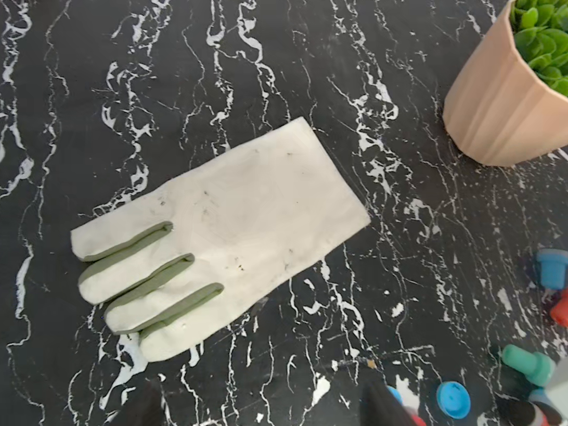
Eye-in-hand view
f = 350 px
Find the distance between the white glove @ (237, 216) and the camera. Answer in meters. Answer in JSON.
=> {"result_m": 0.33}
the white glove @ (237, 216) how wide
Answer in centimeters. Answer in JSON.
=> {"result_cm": 13}
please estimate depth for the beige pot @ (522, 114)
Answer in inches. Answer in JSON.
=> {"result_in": 12}
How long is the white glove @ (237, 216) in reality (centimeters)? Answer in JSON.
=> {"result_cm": 25}
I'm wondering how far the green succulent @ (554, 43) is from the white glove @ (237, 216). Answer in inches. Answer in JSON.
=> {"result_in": 12}
